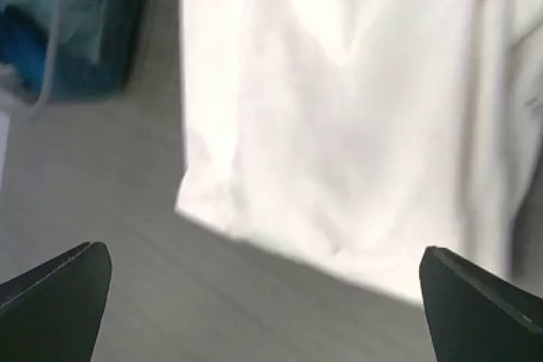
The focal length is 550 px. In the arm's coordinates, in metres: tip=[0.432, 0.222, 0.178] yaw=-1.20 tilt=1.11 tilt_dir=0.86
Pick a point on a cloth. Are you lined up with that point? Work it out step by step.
Cloth: pixel (375, 28)
Where the gripper would land, going straight down: (470, 241)
Offset right in the picture ≈ -0.051 m
Offset up in the picture ≈ 0.110 m
Picture right, in the arm's axes = (cos(yaw), sin(yaw)) = (cos(-1.20), sin(-1.20)) = (0.362, -0.932)
Picture up, in the arm's axes = (-sin(yaw), cos(yaw)) = (0.932, 0.362)
Move = offset right × picture right + offset up × picture up = -0.051 × (0.362, -0.932) + 0.110 × (0.932, 0.362) = (0.084, 0.087) m
New position = tip + move = (0.432, 0.222) + (0.084, 0.087) = (0.516, 0.309) m
Distance to move = √(0.084² + 0.087²) = 0.121 m
Lined up (within 0.02 m)? 0.121 ≥ 0.02, so no
